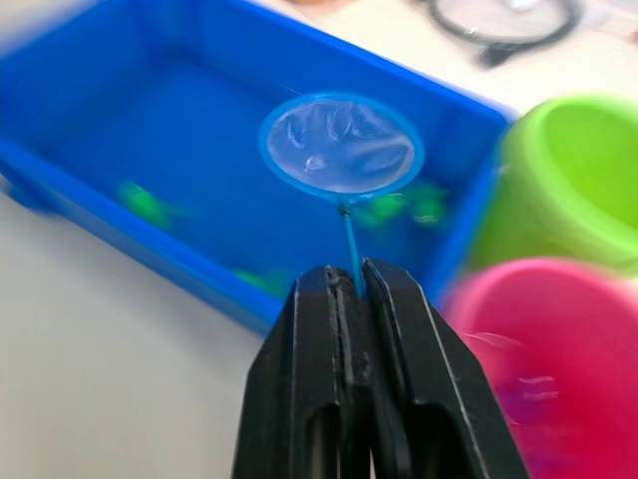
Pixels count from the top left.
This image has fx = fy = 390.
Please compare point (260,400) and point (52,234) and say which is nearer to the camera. point (260,400)
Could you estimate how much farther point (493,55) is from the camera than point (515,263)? 233 mm
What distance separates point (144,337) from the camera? 231 mm
